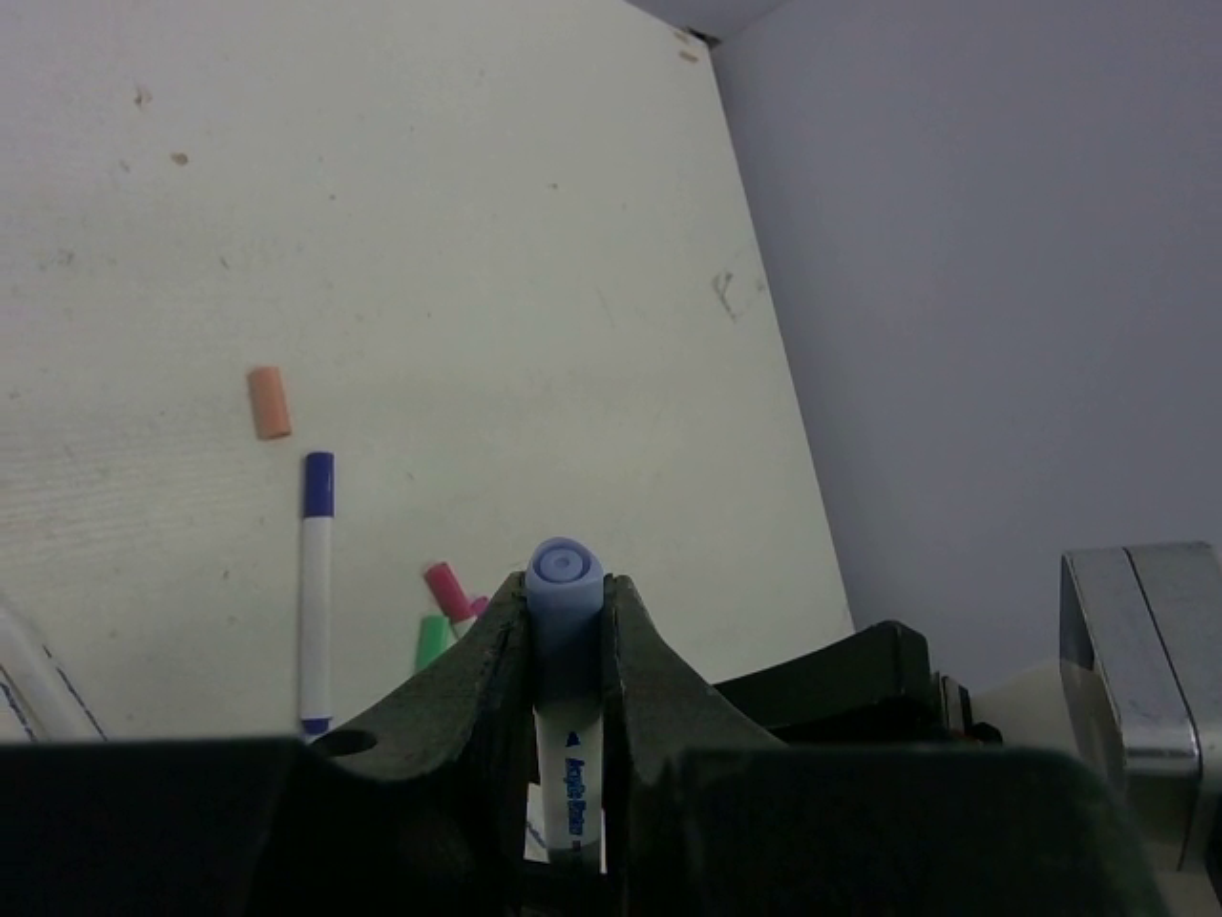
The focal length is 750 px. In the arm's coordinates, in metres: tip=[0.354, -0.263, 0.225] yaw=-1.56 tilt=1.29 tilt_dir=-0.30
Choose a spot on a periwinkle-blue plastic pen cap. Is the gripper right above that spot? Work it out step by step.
Periwinkle-blue plastic pen cap: pixel (562, 574)
Where the gripper would land: (191, 643)
Offset right in the image ~ -0.019 m (as if seen from straight overhead; perspective puts the point's pixel right of the landing spot)
Offset up in the image ~ -0.001 m
Image right, in the arm's axes = (cos(yaw), sin(yaw)) = (cos(-1.56), sin(-1.56)) = (0.011, -1.000)
Image up, in the arm's axes = (-sin(yaw), cos(yaw)) = (1.000, 0.011)
Move = offset right * image right + offset up * image up = -0.019 * (0.011, -1.000) + (-0.001) * (1.000, 0.011) = (-0.001, 0.019) m
Target = tip + move = (0.354, -0.263) + (-0.001, 0.019) = (0.353, -0.244) m
Length of the move = sqrt((-0.001)**2 + 0.019**2) = 0.019 m
Lined up (within 0.02 m)? 0.019 < 0.02, so yes
